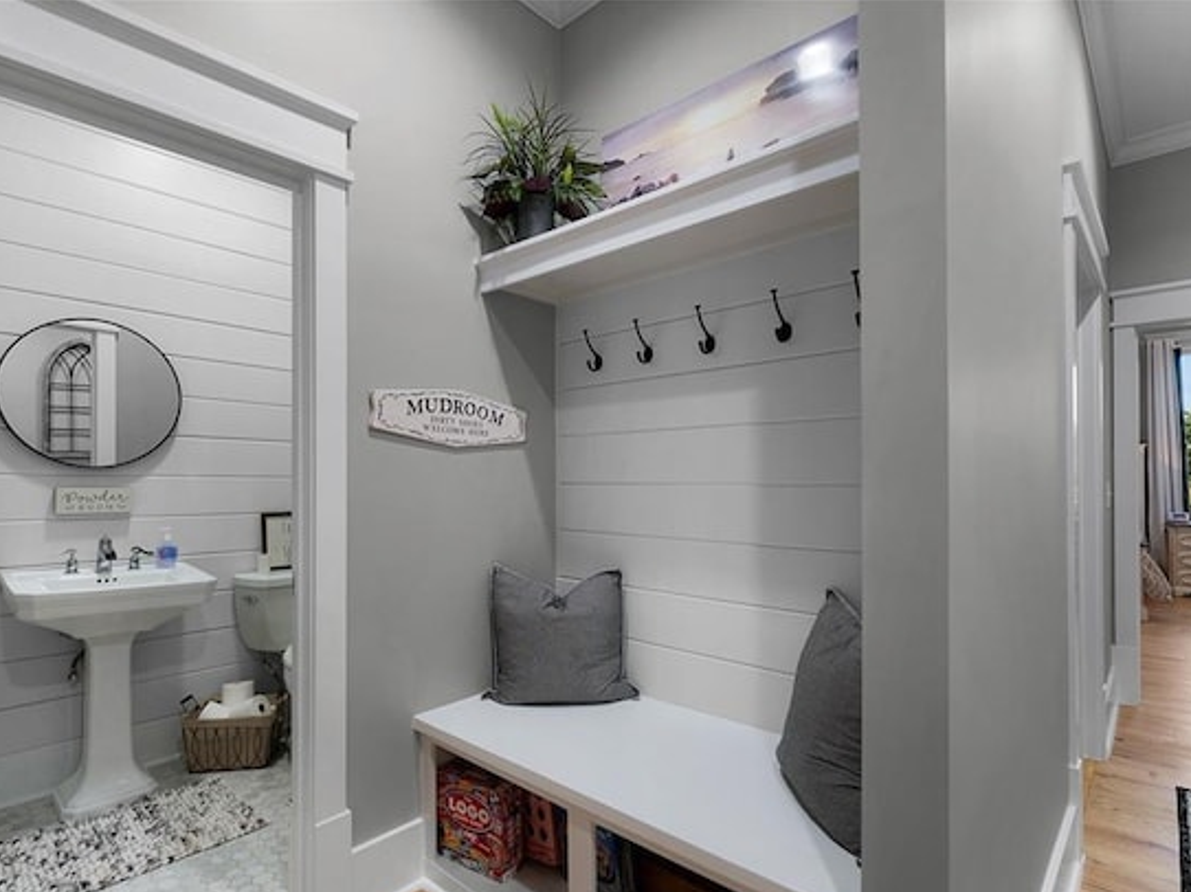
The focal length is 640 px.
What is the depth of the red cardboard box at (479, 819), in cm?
184.4
